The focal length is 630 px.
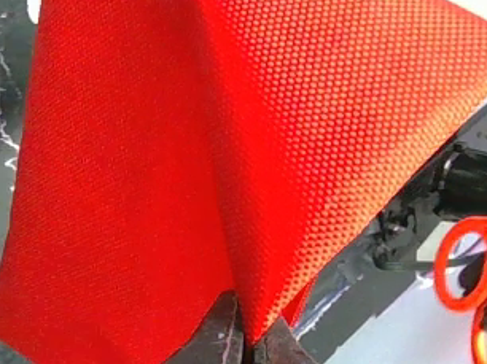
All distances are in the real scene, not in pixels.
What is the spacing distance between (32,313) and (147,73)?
0.09 m

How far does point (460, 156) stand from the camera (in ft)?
1.74

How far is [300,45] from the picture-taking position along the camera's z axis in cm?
11.9

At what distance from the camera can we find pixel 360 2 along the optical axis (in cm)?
12.2

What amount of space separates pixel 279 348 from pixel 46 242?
10.2 cm

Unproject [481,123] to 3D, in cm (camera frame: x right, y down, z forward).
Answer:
(21.6, -5.3, 56.7)

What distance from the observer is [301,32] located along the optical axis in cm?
12.0

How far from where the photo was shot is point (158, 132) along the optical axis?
0.15m

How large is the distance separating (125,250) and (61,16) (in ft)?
0.20

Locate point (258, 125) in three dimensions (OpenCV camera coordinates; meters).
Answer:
(0.003, -0.010, 0.116)

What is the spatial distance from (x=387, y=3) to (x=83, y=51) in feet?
0.26

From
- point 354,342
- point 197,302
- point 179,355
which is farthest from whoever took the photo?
point 354,342

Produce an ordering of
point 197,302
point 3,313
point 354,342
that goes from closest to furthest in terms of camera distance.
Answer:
1. point 197,302
2. point 3,313
3. point 354,342

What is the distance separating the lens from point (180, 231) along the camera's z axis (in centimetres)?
14.9

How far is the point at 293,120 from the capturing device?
114mm

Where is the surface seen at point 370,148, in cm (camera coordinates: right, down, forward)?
(2.2, -0.6, 11.1)

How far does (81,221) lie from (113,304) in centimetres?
2.4

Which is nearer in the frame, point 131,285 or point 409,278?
point 131,285

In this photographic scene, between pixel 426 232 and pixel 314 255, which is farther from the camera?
pixel 426 232

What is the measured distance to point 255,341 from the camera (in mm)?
108

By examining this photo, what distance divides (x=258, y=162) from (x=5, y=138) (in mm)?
187

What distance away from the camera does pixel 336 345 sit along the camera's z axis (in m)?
0.50
